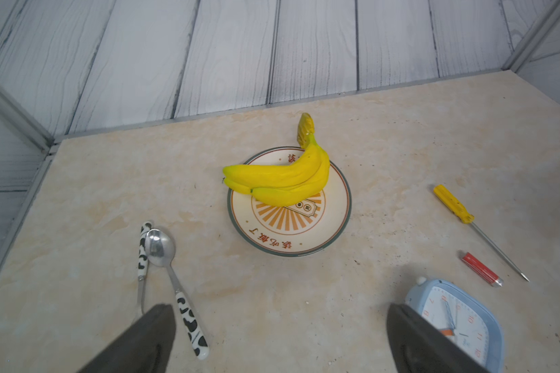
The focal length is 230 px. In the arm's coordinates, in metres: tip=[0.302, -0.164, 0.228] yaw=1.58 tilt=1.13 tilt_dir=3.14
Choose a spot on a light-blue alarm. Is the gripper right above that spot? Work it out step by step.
Light-blue alarm: at (447, 307)
Spot straight below the gripper: (271, 350)
Error right in the picture: about 0.204 m
Error up in the picture: about 0.035 m
Picture right, in the arm's axes = (cos(yaw), sin(yaw)) = (cos(1.58), sin(1.58)) = (-0.009, 1.000)
Picture up, in the arm's axes = (-sin(yaw), cos(yaw)) = (-1.000, -0.009)
Move = error right * picture right + error up * picture up = 0.204 * (-0.009, 1.000) + 0.035 * (-1.000, -0.009) = (-0.037, 0.204) m
Target = tip + move = (0.302, -0.164) + (-0.037, 0.204) = (0.265, 0.040) m
Distance to move = sqrt((-0.037)^2 + 0.204^2) = 0.207 m
Lined up (within 0.02 m)? 0.207 >= 0.02, so no
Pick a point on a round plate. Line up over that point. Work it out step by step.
Round plate: at (293, 231)
Spot straight below the gripper: (271, 350)
Error right in the picture: about 0.034 m
Error up in the picture: about 0.138 m
Picture right, in the arm's axes = (cos(yaw), sin(yaw)) = (cos(1.58), sin(1.58)) = (-0.009, 1.000)
Picture up, in the arm's axes = (-sin(yaw), cos(yaw)) = (-1.000, -0.009)
Move = error right * picture right + error up * picture up = 0.034 * (-0.009, 1.000) + 0.138 * (-1.000, -0.009) = (-0.138, 0.033) m
Target = tip + move = (0.302, -0.164) + (-0.138, 0.033) = (0.164, -0.131) m
Distance to move = sqrt((-0.138)^2 + 0.033^2) = 0.142 m
Already lined up (within 0.02 m)? 0.142 >= 0.02, so no
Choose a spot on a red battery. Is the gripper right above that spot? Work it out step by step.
Red battery: at (477, 266)
Spot straight below the gripper: (271, 350)
Error right in the picture: about 0.280 m
Error up in the picture: about 0.085 m
Picture right, in the arm's axes = (cos(yaw), sin(yaw)) = (cos(1.58), sin(1.58)) = (-0.009, 1.000)
Picture up, in the arm's axes = (-sin(yaw), cos(yaw)) = (-1.000, -0.009)
Move = error right * picture right + error up * picture up = 0.280 * (-0.009, 1.000) + 0.085 * (-1.000, -0.009) = (-0.088, 0.279) m
Target = tip + move = (0.302, -0.164) + (-0.088, 0.279) = (0.214, 0.115) m
Distance to move = sqrt((-0.088)^2 + 0.279^2) = 0.293 m
Lined up (within 0.02 m)? 0.293 >= 0.02, so no
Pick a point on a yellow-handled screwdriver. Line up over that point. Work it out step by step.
Yellow-handled screwdriver: at (445, 195)
Spot straight below the gripper: (271, 350)
Error right in the picture: about 0.282 m
Error up in the picture: about 0.189 m
Picture right, in the arm's axes = (cos(yaw), sin(yaw)) = (cos(1.58), sin(1.58)) = (-0.009, 1.000)
Picture up, in the arm's axes = (-sin(yaw), cos(yaw)) = (-1.000, -0.009)
Move = error right * picture right + error up * picture up = 0.282 * (-0.009, 1.000) + 0.189 * (-1.000, -0.009) = (-0.192, 0.280) m
Target = tip + move = (0.302, -0.164) + (-0.192, 0.280) = (0.110, 0.116) m
Distance to move = sqrt((-0.192)^2 + 0.280^2) = 0.340 m
Already lined up (within 0.02 m)? 0.340 >= 0.02, so no
